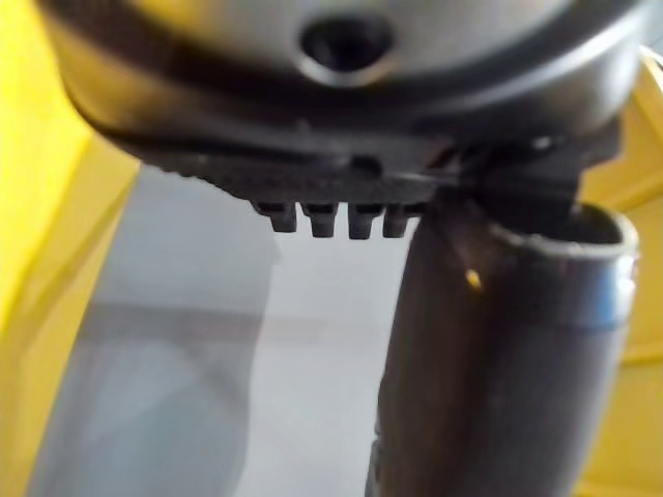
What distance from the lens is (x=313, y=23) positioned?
39mm

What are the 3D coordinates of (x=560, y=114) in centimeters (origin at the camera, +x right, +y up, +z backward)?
(3.2, 2.2, -4.4)

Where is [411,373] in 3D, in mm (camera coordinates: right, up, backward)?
(14, -23, -64)

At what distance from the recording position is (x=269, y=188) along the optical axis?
65 mm

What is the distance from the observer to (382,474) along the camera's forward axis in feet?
0.26

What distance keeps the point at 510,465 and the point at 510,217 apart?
0.04m

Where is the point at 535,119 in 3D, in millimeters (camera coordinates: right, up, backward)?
(28, 22, -45)

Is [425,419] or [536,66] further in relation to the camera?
[425,419]

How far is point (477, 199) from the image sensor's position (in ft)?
0.17

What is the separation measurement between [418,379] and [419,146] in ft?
0.15

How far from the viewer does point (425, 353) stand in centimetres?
6.0

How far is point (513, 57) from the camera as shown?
0.04 m

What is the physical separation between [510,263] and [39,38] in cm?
33.6

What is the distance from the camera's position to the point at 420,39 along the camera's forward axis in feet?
0.13

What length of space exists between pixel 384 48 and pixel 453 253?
0.03 metres

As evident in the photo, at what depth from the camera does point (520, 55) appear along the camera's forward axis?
40 mm

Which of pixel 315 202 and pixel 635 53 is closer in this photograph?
pixel 635 53

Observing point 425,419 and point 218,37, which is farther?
point 425,419

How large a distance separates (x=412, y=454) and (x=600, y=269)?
0.05 metres

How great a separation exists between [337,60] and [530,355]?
5.3cm

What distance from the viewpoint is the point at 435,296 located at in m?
0.06
